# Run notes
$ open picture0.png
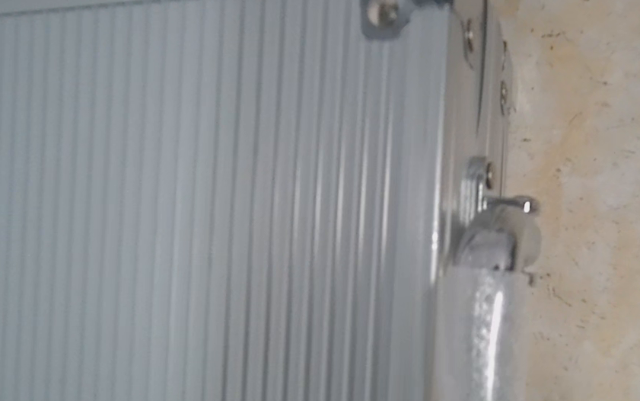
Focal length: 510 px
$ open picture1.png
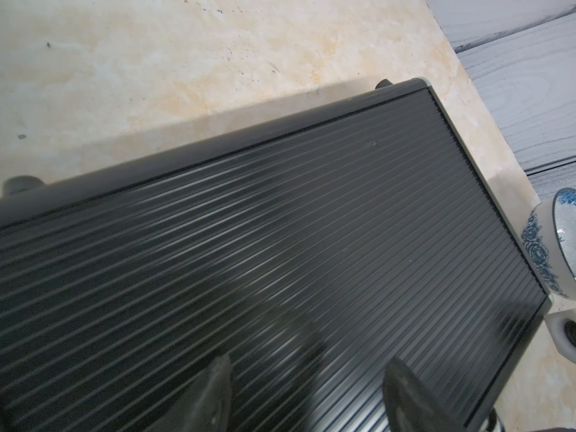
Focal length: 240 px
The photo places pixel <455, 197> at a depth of 18 cm.
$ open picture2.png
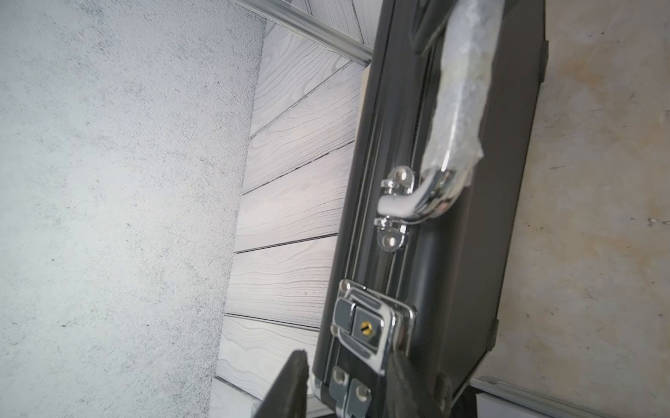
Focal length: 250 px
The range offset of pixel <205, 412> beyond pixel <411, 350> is 43 cm.
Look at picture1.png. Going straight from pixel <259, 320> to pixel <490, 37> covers 49 cm.
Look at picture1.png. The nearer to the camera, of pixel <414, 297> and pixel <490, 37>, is pixel <414, 297>.
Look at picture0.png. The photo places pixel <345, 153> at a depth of 10 cm.
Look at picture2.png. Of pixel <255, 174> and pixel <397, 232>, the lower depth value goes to pixel <397, 232>.
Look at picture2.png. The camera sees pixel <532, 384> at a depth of 21 cm.
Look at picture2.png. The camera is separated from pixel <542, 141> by 24 cm.
